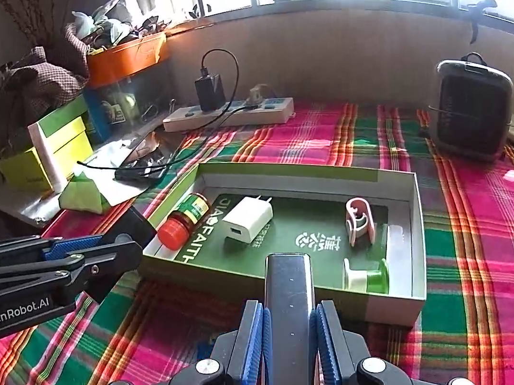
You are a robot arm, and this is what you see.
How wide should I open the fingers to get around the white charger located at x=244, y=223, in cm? Looks like 4.7 cm.
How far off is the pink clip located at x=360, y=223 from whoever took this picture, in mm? It's roughly 253 mm from the lens.
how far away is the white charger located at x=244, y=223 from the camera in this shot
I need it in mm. Somewhere near 257 mm.
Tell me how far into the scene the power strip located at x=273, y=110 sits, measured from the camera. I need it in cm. 46.4 cm from the camera.
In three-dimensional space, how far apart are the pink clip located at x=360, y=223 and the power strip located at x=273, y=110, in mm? They're about 304 mm apart.
